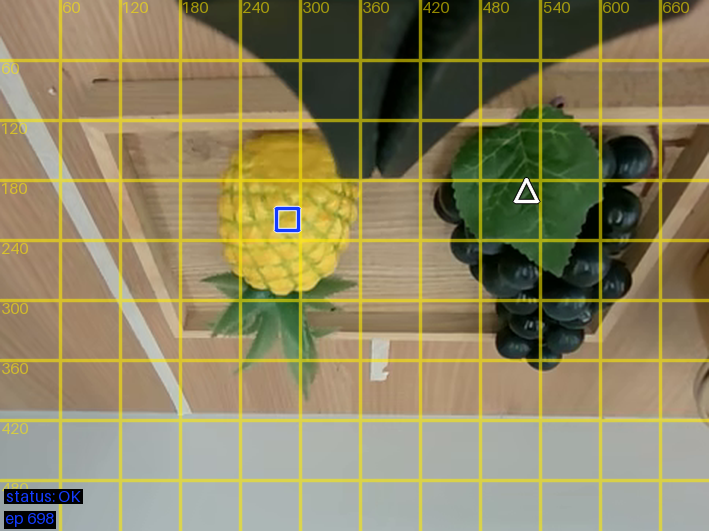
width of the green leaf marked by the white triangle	5.4 cm
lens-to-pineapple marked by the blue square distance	21.8 cm
